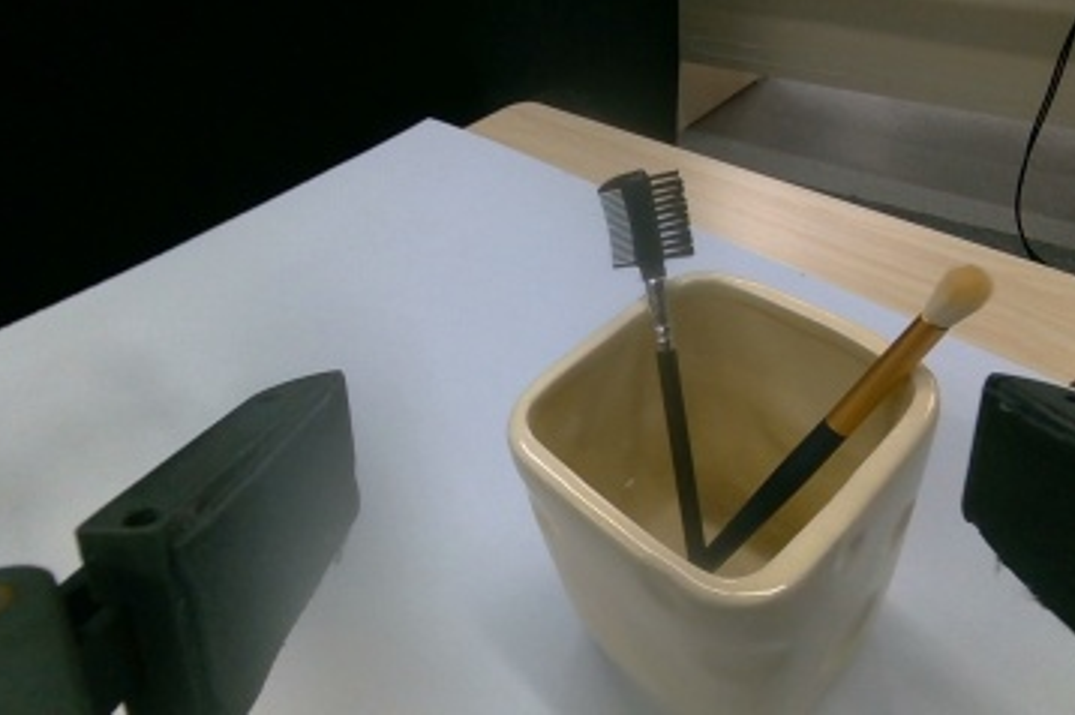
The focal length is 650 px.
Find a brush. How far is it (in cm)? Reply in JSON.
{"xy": [959, 292], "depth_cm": 13.6}
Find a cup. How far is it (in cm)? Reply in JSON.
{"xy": [731, 638], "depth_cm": 13.0}
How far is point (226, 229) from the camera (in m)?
0.498
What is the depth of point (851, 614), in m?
0.164
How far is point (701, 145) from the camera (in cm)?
180.5
